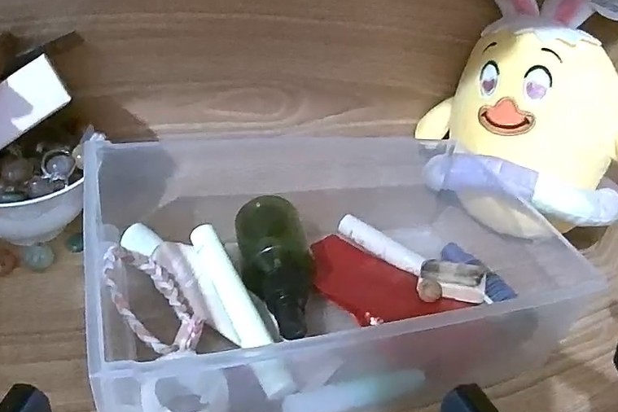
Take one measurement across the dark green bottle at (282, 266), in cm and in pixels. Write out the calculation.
Actual span ≈ 4.0 cm
Opposite edges: (241, 272), (313, 262)
Apparent span = √((313 - 241)² + (272 - 262)²) = 73 px
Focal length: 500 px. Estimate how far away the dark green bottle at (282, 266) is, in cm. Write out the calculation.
Distance from the camera = focal length · actual span / apparent span = 500 · 4.0 / 73 = 27.4 cm
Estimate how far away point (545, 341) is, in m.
0.243
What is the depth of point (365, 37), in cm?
37.2
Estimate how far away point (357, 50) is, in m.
0.377
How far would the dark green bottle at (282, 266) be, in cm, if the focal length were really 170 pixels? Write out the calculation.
Distance from the camera = focal length · actual span / apparent span = 170 · 4.0 / 73 = 9.3 cm
